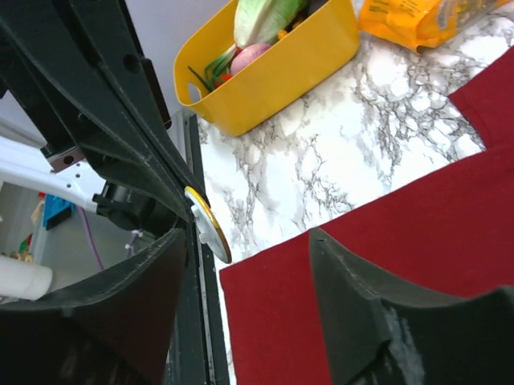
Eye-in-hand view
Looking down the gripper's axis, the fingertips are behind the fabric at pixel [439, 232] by 4 inches.
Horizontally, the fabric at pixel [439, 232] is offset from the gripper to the right.
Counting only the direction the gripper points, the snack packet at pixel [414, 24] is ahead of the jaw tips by 13 inches.
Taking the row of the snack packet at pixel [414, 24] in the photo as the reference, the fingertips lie below it.
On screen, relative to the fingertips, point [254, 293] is lower.
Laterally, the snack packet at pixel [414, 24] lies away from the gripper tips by 8 inches right.
